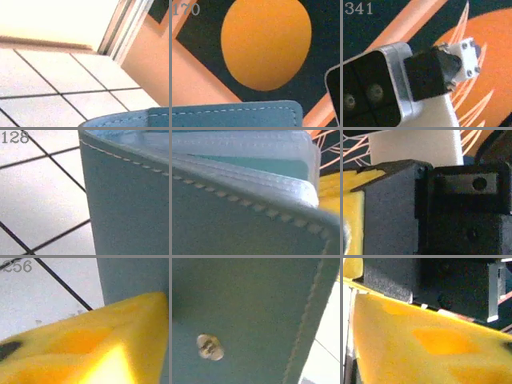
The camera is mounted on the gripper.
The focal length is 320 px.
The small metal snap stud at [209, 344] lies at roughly 8.7cm from the camera.
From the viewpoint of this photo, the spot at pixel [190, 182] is 7.4cm away.
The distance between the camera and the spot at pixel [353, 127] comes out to 18.2cm.
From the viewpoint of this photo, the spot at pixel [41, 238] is 31.5cm away.
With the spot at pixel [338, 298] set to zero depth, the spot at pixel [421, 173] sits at -45.4cm.
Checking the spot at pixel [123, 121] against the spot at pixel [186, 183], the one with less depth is the spot at pixel [186, 183].
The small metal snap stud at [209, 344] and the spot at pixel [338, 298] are 56.2cm apart.
